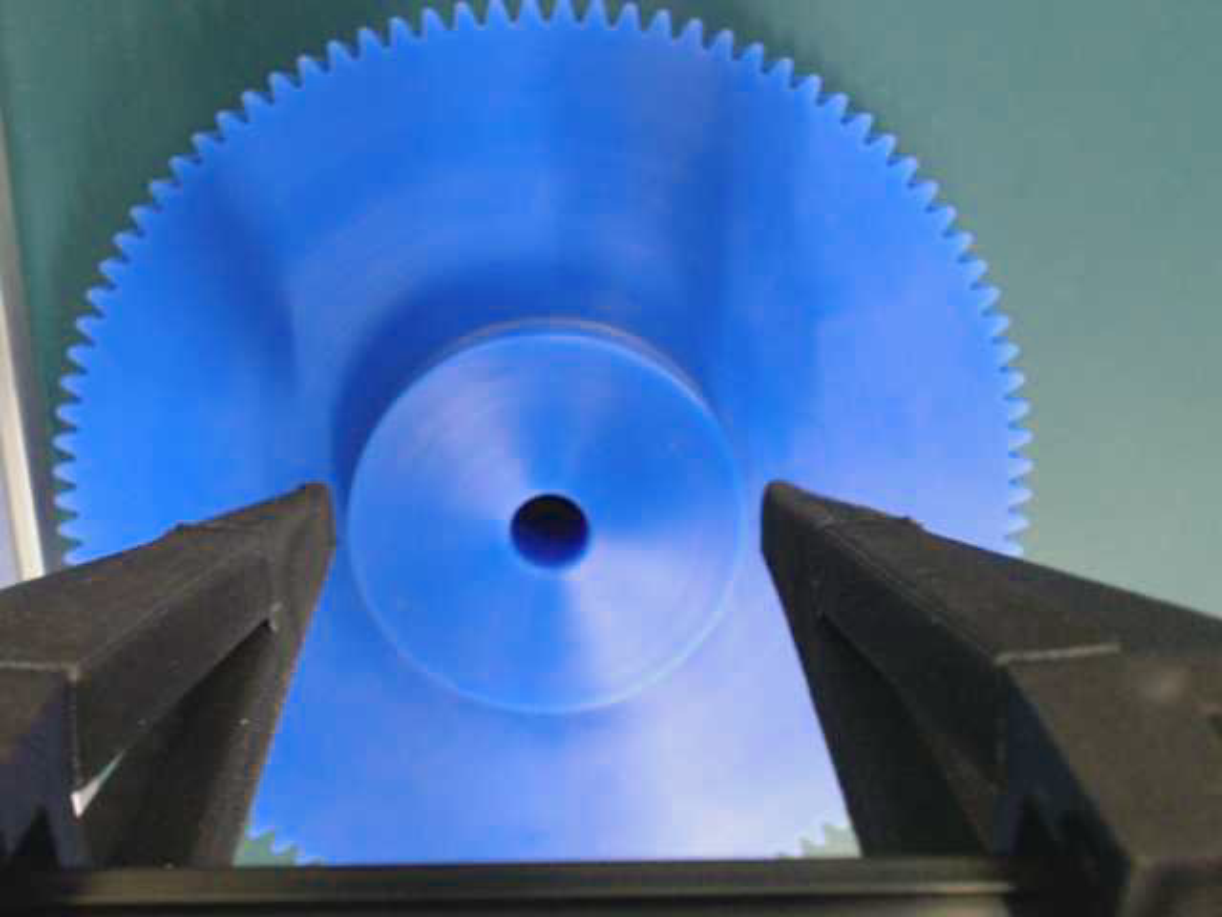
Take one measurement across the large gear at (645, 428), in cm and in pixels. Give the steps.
Real size ≈ 15.4 cm
Endpoints: (59, 438), (1014, 422)
Apparent size = √((1014 - 59)² + (438 - 422)²) = 955 px
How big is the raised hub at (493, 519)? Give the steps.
Real size ≈ 6.1 cm
Endpoints: (348, 519), (737, 519)
Apparent size = 737 - 348 = 389 px
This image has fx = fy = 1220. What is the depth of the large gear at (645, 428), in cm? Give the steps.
Distance from the camera = focal length × real size / apparent size = 1220 × 15.4 / 955 = 19.7 cm
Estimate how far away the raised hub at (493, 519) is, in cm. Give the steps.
Distance from the camera = focal length × real size / apparent size = 1220 × 6.1 / 389 = 19.1 cm
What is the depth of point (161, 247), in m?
0.186
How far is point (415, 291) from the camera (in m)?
0.189
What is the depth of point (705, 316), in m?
0.191
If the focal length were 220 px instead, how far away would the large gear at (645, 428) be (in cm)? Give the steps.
Distance from the camera = focal length × real size / apparent size = 220 × 15.4 / 955 = 3.5 cm
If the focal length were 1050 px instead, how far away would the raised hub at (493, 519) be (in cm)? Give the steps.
Distance from the camera = focal length × real size / apparent size = 1050 × 6.1 / 389 = 16.5 cm
